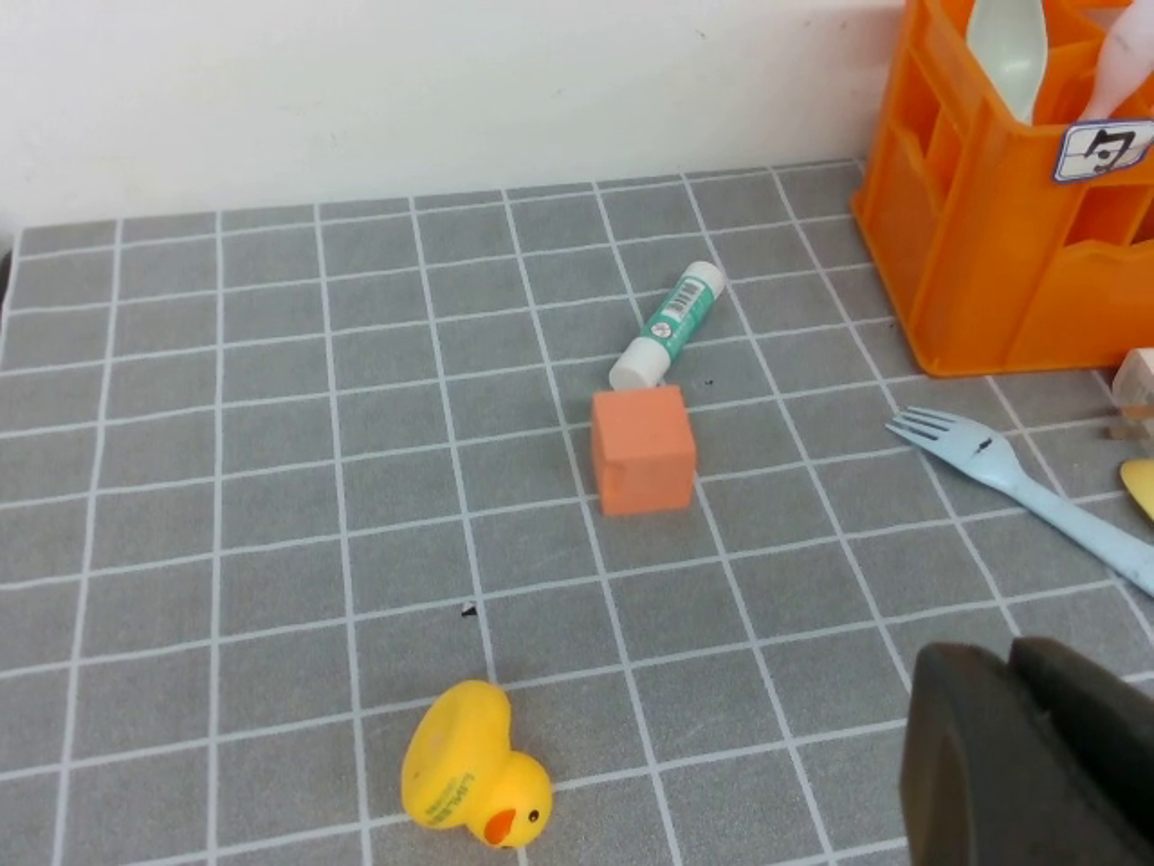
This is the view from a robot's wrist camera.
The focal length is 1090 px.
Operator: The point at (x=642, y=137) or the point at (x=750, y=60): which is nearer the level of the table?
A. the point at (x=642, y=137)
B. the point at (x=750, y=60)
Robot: A. the point at (x=642, y=137)
